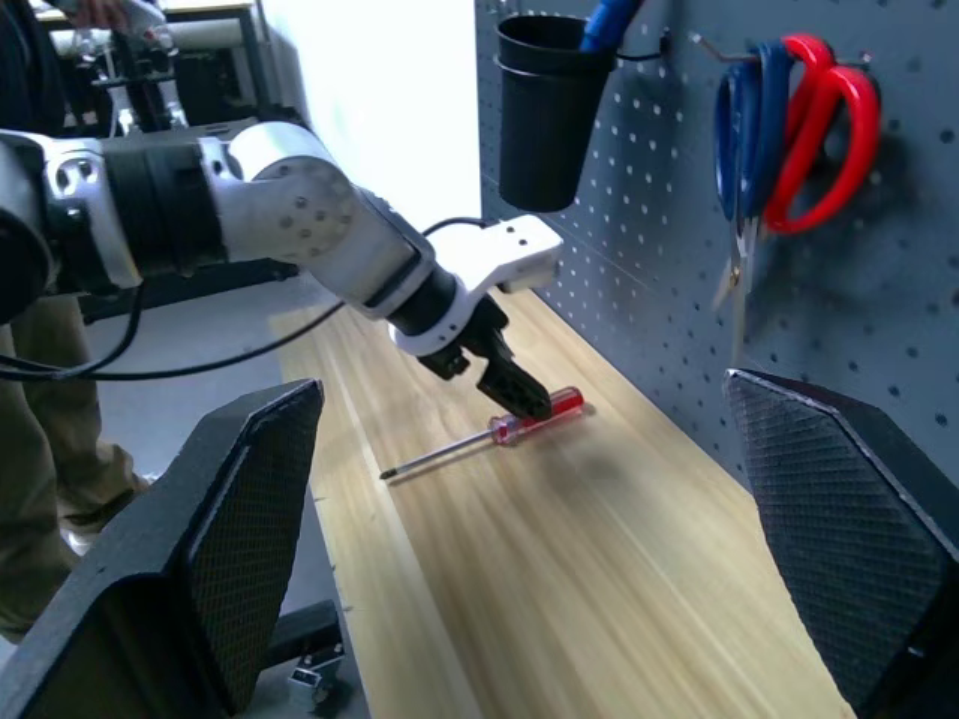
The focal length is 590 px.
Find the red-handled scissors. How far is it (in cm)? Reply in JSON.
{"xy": [827, 83], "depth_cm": 25.3}
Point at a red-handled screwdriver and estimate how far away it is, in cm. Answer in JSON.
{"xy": [507, 427], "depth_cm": 47.1}
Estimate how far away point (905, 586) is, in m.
0.062
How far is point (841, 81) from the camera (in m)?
0.247
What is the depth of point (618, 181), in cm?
46.8
